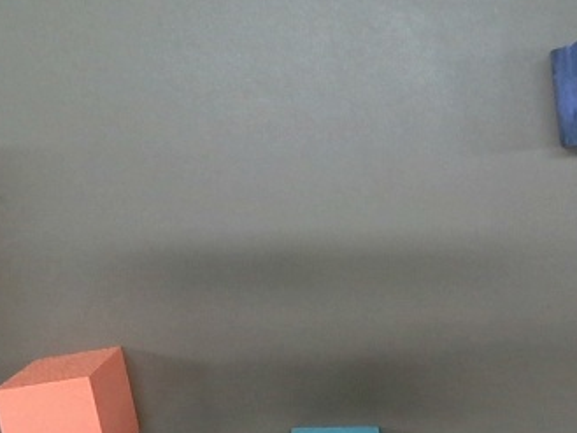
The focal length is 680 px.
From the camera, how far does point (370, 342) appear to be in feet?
1.466

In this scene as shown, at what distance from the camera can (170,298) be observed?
45.5 cm

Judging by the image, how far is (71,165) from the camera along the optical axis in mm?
450

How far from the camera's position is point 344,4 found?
42.5 centimetres

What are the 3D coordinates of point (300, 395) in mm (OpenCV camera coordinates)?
(9, 121, 455)

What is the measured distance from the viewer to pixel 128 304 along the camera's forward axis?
457 mm

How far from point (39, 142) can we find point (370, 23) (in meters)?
0.223

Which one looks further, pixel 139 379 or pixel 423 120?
pixel 139 379

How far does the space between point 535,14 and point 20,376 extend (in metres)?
0.391

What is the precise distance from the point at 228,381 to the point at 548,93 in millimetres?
280

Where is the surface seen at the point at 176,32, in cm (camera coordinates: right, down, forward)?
(-6.8, -11.3, 43.6)

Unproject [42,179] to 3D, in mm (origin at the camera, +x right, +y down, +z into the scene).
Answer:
(-157, -23, 453)

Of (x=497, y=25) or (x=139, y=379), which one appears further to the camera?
(x=139, y=379)

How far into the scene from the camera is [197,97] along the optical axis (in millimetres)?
439

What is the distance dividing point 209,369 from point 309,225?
0.119 metres

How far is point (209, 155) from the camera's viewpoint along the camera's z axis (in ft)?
1.451

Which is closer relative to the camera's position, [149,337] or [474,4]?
[474,4]

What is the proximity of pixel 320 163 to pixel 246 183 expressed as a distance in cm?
4.9

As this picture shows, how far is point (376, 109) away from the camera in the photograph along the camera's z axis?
1.412 ft

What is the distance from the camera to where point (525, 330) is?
1.434 feet

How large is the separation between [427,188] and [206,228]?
14.5 centimetres
